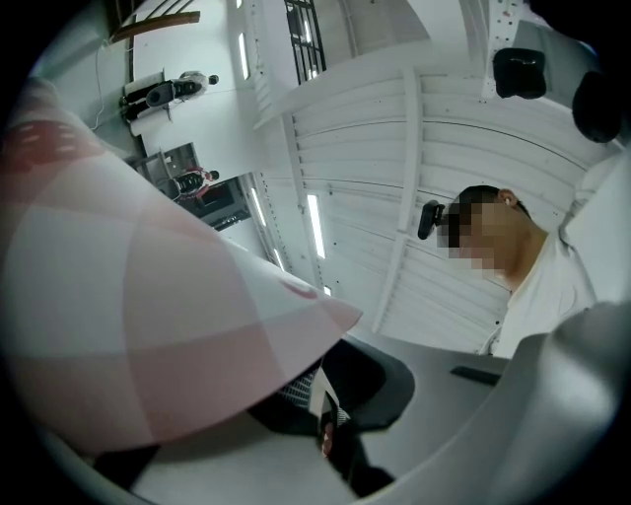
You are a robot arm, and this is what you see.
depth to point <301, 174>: 8.4 ft
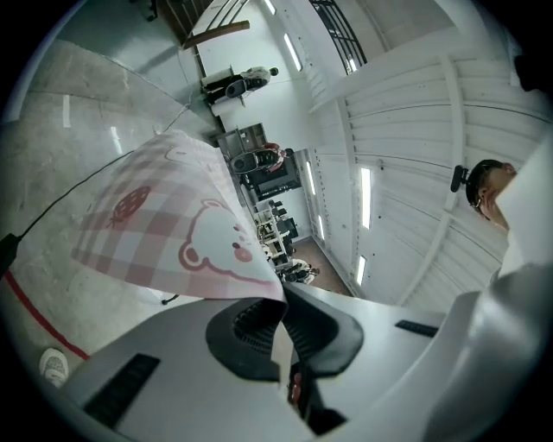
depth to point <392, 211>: 6.2 ft
